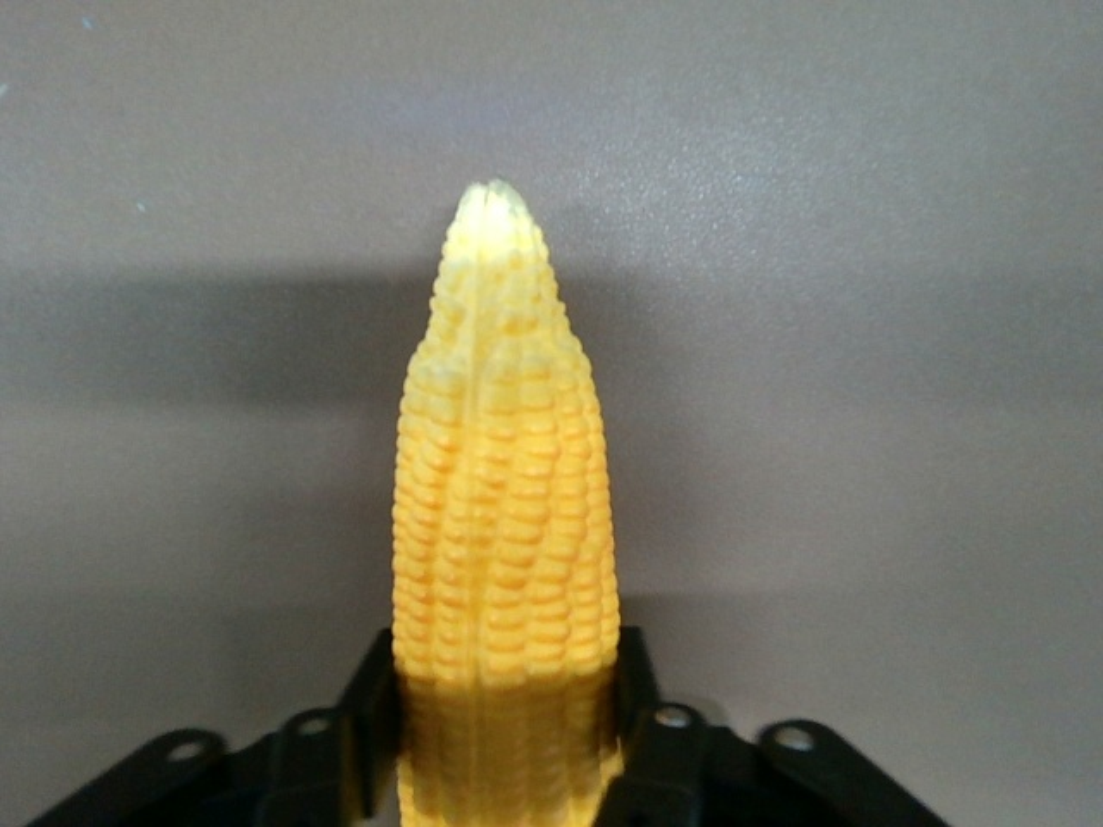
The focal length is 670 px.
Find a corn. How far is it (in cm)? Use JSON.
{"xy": [507, 612], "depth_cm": 12.1}
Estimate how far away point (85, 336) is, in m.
0.145
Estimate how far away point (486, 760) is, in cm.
12.3
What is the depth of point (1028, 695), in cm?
17.1
